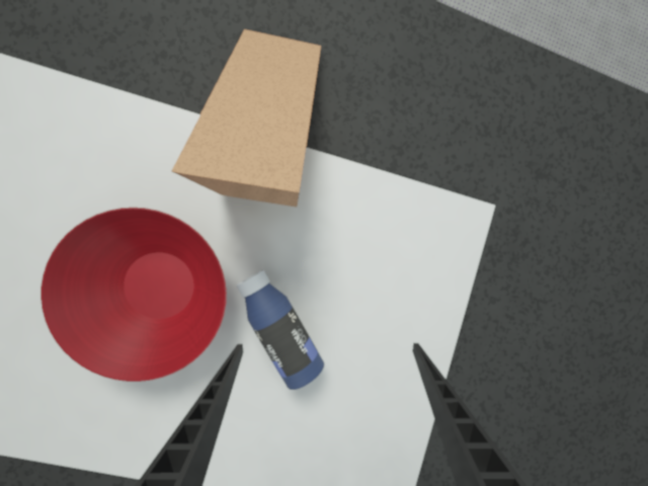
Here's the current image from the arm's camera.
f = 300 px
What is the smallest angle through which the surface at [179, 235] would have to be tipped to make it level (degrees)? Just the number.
48
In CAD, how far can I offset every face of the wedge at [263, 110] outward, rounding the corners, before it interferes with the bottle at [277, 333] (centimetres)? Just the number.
7
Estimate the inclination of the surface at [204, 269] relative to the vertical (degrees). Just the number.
43
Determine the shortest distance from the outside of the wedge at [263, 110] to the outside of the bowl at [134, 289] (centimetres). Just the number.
4
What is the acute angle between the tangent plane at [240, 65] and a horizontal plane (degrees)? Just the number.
37
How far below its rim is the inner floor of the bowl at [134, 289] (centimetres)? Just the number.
5
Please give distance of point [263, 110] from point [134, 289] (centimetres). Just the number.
22
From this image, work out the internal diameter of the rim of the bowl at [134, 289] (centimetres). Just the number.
15
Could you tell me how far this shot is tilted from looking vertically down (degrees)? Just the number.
6
